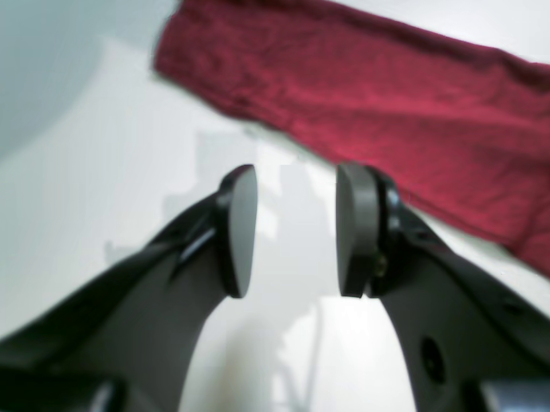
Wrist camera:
Is point (456, 305) nearer to the point the photo was taken from than point (244, 73)? Answer yes or no.
=> yes
Estimate the distance between the camera and the sleeve at (448, 126).
=> Roughly 20.3 cm from the viewpoint.
Of point (90, 100) and point (452, 209), which is a longer way from the camera?
=> It's point (90, 100).
I need to know which is nearer the camera, point (8, 242) or point (354, 269).
=> Should be point (354, 269).
From the camera, how far is point (377, 36)?
=> Somewhere near 21.9 cm.
